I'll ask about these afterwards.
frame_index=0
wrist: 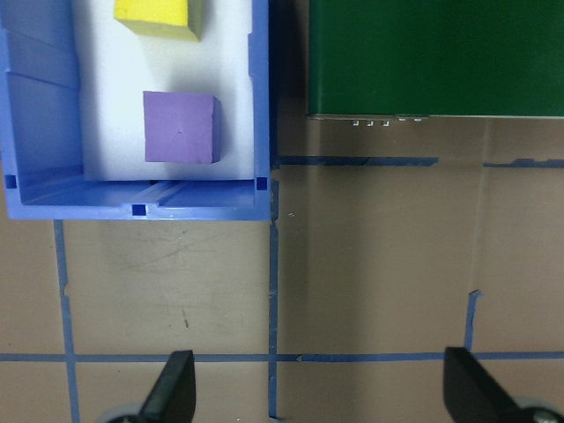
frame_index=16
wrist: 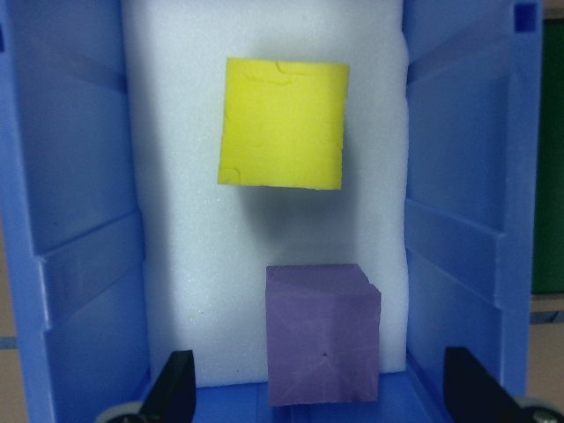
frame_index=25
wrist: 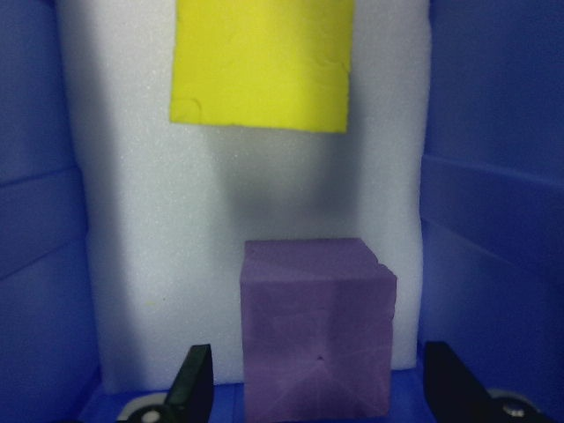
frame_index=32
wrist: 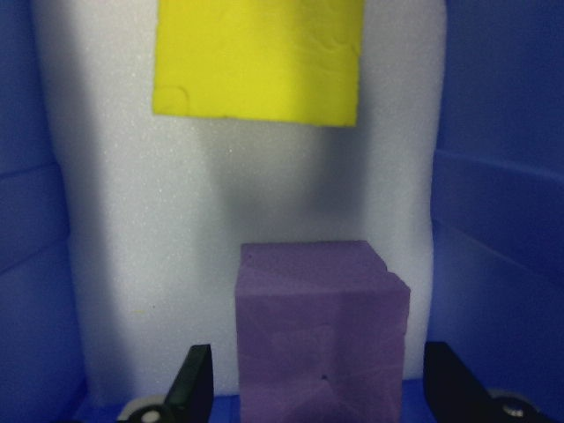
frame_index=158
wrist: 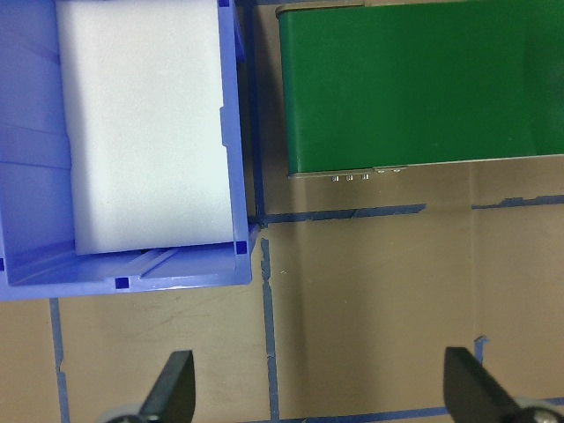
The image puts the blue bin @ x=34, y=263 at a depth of 14.0 inches.
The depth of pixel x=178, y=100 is 16.4 inches.
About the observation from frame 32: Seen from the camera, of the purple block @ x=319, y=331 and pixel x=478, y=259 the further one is pixel x=478, y=259.
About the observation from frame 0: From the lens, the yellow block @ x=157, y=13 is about 13.1 inches away.
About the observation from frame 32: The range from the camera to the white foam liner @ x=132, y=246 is 7.4 inches.
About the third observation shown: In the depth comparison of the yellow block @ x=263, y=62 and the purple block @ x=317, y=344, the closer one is the yellow block.
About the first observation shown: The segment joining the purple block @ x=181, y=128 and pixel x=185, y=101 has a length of 0.9 inches.
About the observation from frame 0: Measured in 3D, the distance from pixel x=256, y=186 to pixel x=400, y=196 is 8.3 inches.
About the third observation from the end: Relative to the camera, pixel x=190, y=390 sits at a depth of 4.5 inches.
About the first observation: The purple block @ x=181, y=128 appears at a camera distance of 13.8 inches.
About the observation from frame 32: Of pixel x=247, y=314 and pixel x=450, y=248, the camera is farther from pixel x=450, y=248.
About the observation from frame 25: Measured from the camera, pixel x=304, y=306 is 6.0 inches away.
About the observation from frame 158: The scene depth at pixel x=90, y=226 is 16.5 inches.
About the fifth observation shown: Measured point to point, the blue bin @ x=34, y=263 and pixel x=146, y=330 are 6.1 inches apart.
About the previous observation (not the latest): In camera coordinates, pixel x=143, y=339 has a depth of 7.8 inches.
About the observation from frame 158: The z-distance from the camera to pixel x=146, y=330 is 18.3 inches.
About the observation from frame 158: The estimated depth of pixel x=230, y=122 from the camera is 12.4 inches.
